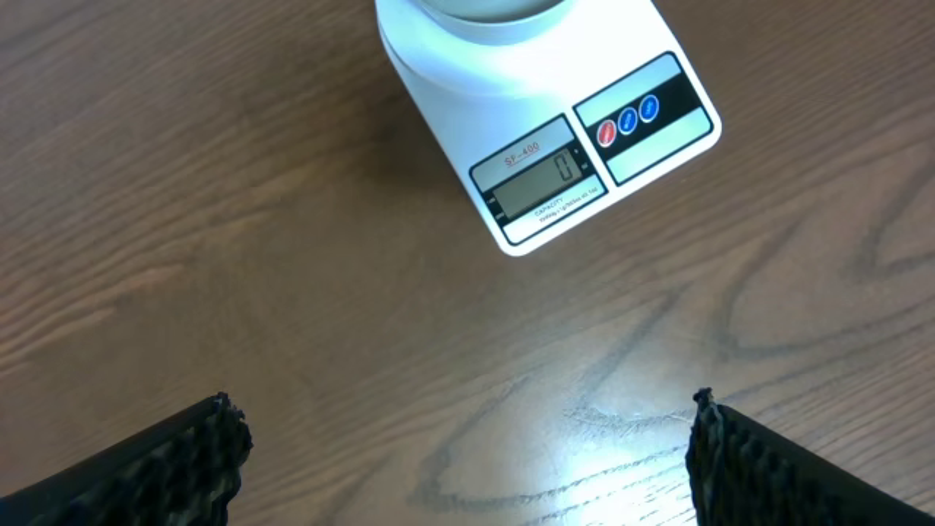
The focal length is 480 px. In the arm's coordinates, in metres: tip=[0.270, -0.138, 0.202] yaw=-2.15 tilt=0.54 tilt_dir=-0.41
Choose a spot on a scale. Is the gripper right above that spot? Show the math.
Scale: pixel (552, 85)
Spot straight below the gripper: (501, 341)
Offset right in the image ≈ 0.030 m
Offset up in the image ≈ 0.153 m
Image right, in the arm's axes = (cos(yaw), sin(yaw)) = (cos(-2.15), sin(-2.15)) = (-0.547, -0.837)
Image up, in the arm's axes = (-sin(yaw), cos(yaw)) = (0.837, -0.547)
Move = offset right * image right + offset up * image up = 0.030 * (-0.547, -0.837) + 0.153 * (0.837, -0.547) = (0.112, -0.109) m
Goal = tip + move = (0.270, -0.138) + (0.112, -0.109) = (0.382, -0.247) m
Length of the move = sqrt(0.112^2 + (-0.109)^2) = 0.156 m
Lined up (within 0.02 m)? 0.156 >= 0.02, so no
